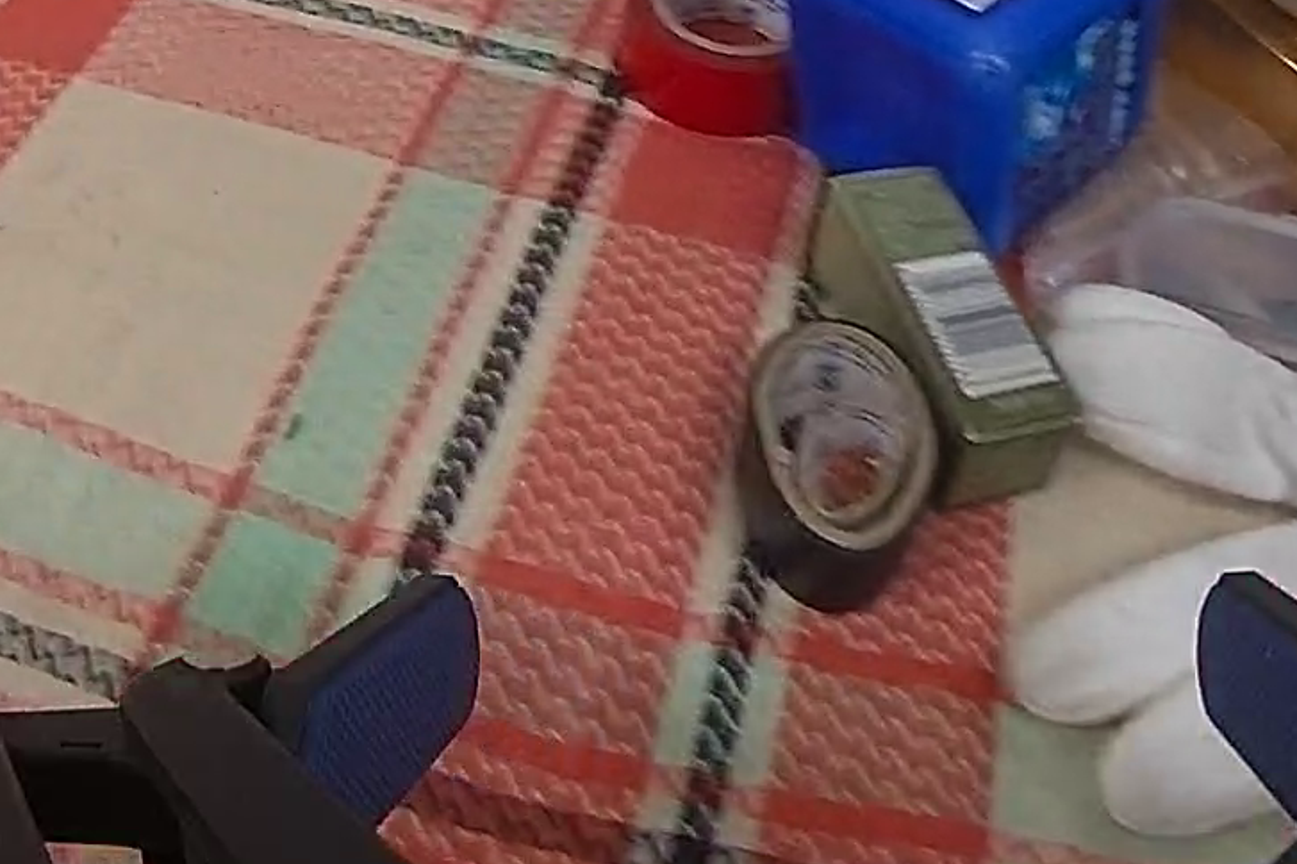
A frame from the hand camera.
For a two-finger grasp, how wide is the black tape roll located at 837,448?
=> 3.1 cm
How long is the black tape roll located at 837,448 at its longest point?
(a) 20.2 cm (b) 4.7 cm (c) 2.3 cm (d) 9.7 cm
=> (b) 4.7 cm
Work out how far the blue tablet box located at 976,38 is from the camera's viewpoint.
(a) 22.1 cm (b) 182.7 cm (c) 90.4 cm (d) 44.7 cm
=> (a) 22.1 cm
